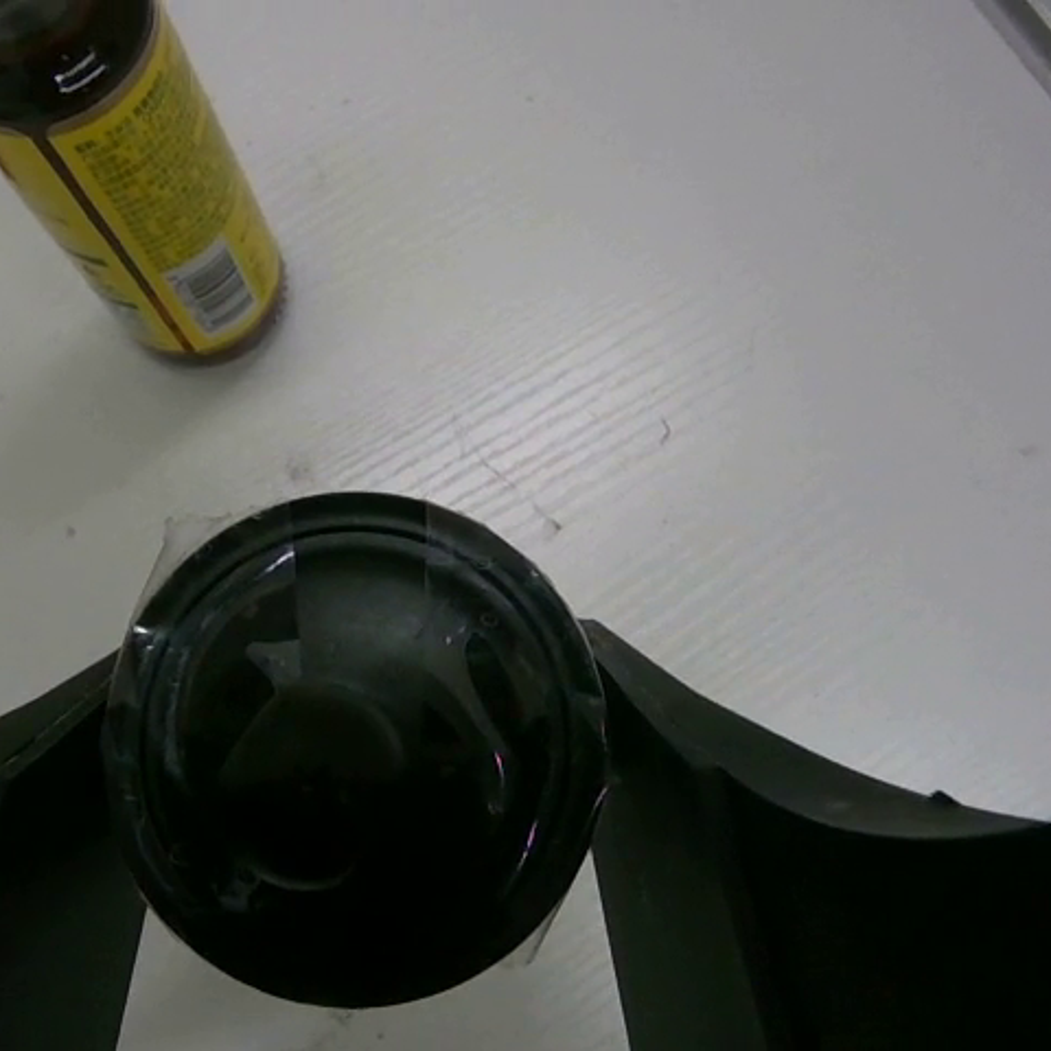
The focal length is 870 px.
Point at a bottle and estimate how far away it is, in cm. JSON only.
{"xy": [77, 93], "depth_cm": 12.6}
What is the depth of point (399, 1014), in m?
0.201
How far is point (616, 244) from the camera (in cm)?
22.9
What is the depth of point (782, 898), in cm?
6.1
